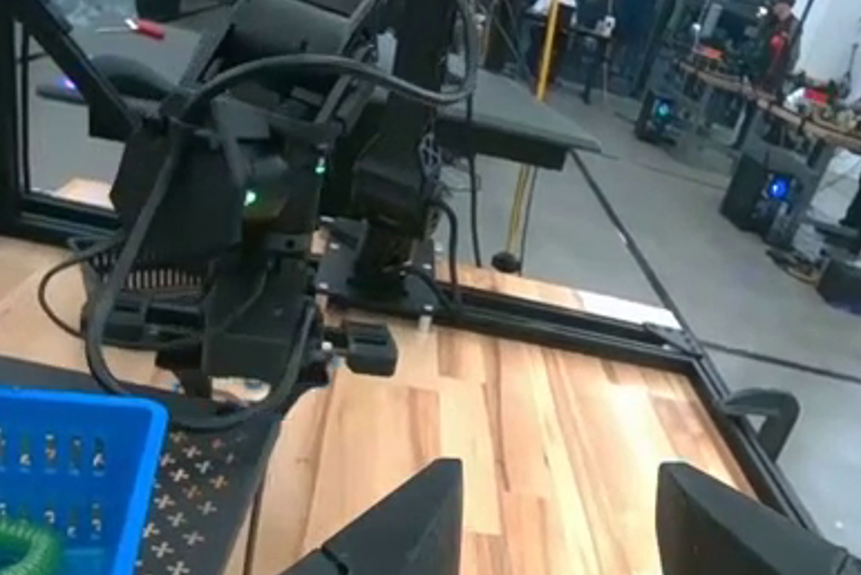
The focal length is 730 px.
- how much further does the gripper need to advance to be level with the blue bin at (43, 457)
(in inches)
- about 4.5 inches
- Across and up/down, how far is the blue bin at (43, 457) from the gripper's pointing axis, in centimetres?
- left by 16.2 centimetres / down by 5.6 centimetres
